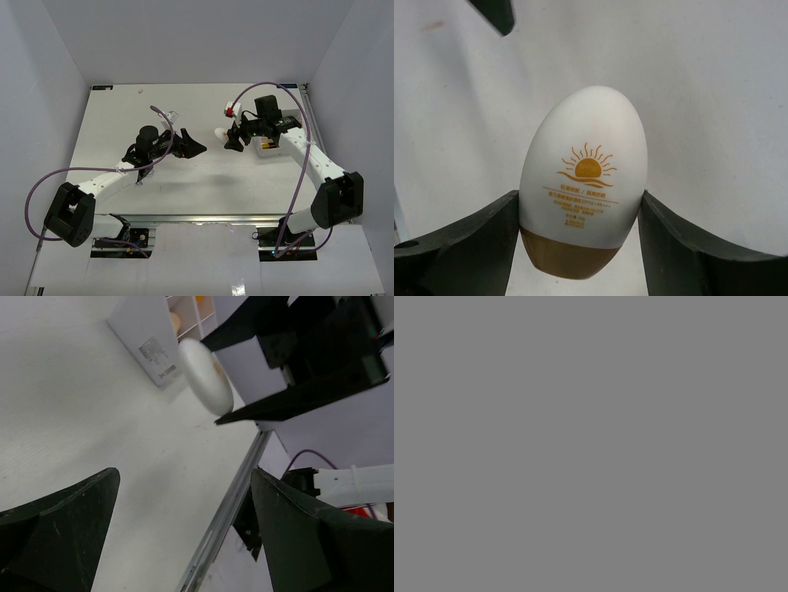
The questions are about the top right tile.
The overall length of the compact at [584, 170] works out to 3.8 in.
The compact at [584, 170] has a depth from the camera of 4.7 in.
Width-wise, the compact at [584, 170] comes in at 2.4 in.
